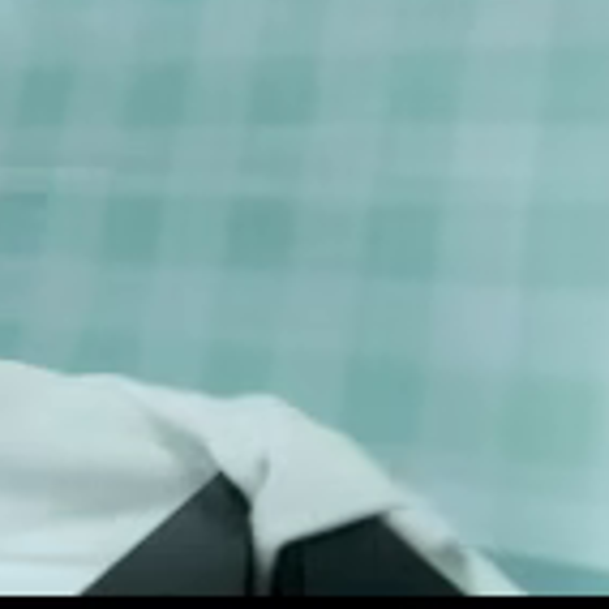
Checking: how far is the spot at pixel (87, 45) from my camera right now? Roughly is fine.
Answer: 23 in
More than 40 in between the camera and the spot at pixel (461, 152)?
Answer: No
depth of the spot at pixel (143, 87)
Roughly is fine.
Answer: 22 in
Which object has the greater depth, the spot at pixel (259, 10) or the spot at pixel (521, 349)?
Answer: The spot at pixel (259, 10)
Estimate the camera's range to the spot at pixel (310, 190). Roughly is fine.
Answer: 20 in
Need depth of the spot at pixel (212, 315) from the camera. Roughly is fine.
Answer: 20 in
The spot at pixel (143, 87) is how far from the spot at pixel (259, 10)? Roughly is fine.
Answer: 3 in
